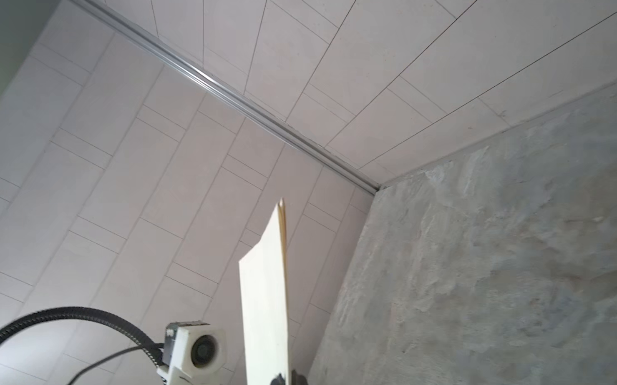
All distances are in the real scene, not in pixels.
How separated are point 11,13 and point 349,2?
71.9 centimetres

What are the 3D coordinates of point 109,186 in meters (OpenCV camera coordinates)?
(-0.505, -0.013, 0.681)

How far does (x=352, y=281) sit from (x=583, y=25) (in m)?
0.56

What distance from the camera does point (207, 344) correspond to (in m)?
0.19

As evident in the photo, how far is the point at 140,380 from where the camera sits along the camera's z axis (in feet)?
1.97

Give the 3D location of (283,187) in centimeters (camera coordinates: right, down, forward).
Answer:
(-7.9, -0.7, 82.7)

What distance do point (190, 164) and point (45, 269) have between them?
405mm

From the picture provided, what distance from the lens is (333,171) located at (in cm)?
88.7

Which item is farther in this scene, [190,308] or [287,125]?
[287,125]

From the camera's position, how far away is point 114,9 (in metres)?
0.74

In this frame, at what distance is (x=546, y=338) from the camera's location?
0.30 metres

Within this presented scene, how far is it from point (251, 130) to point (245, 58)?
0.611 feet

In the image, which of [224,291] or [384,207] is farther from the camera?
[384,207]

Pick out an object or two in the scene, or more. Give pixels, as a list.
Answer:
- paper [264,300]

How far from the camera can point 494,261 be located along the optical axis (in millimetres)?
408

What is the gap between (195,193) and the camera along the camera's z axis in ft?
2.45

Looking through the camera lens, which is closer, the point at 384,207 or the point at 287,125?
the point at 384,207

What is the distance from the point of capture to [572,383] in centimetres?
26.7
